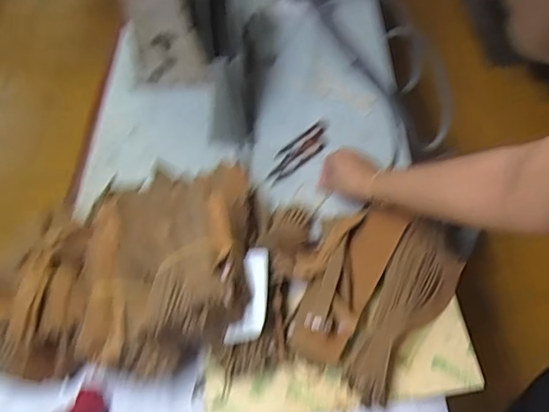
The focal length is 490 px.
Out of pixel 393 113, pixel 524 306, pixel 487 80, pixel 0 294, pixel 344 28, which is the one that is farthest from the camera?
pixel 487 80

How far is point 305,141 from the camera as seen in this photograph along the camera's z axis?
2.571ft

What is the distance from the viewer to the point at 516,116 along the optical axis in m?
2.085

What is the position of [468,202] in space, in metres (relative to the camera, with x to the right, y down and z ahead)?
(0.188, -0.003, 0.463)

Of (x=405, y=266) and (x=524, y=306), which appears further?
(x=524, y=306)

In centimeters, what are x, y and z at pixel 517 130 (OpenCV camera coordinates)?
(107.5, -33.5, 210.3)

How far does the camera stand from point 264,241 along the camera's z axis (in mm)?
621

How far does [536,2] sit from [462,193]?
5.534 ft

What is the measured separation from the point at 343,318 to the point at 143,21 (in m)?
0.550

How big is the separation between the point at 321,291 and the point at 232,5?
622 mm

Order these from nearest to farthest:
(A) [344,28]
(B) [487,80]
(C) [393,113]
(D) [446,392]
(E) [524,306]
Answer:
(D) [446,392] < (C) [393,113] < (A) [344,28] < (E) [524,306] < (B) [487,80]

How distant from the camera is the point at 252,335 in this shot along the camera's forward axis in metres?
0.532

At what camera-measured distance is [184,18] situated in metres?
0.799

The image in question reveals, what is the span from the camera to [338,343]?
0.553 meters

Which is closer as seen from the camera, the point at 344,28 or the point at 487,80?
the point at 344,28

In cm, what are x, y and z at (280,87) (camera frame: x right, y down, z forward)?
(1.1, -20.0, 83.0)

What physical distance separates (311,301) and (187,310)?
0.452 feet

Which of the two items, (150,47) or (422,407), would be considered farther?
(150,47)

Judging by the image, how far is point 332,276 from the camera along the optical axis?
56.3cm

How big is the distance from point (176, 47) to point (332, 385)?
0.590 meters

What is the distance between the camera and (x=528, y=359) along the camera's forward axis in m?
1.364

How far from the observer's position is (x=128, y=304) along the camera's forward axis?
1.858ft

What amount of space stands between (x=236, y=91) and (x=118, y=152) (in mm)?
208
